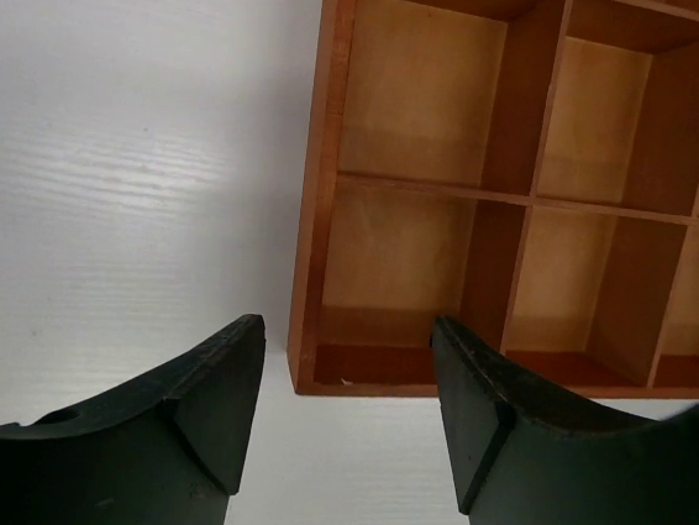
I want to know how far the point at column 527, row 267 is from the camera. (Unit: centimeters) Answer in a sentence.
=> The point at column 527, row 267 is at a depth of 27.3 centimeters.
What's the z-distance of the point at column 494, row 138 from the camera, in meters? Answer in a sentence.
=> From where the picture was taken, the point at column 494, row 138 is about 0.247 meters away.
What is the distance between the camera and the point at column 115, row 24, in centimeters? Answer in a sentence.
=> Along the camera's viewing axis, the point at column 115, row 24 is 21.4 centimeters out.
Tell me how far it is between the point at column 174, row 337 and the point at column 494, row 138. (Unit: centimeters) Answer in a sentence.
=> The actual distance between the point at column 174, row 337 and the point at column 494, row 138 is close to 19.2 centimeters.
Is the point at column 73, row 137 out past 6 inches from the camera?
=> Yes
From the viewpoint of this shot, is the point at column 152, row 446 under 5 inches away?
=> Yes
